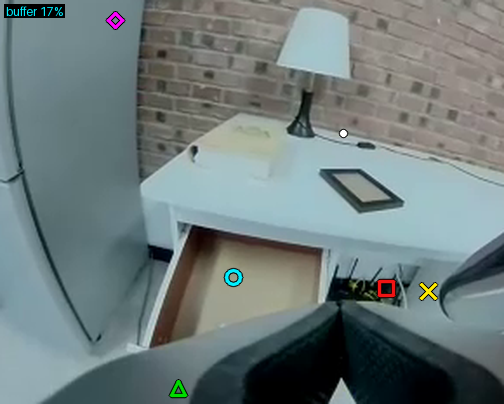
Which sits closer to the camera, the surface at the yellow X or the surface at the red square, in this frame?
the surface at the yellow X
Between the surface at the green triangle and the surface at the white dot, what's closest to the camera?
the surface at the green triangle
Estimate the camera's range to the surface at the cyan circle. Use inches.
about 23.6 in
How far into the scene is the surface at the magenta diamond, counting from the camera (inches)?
about 26.6 in
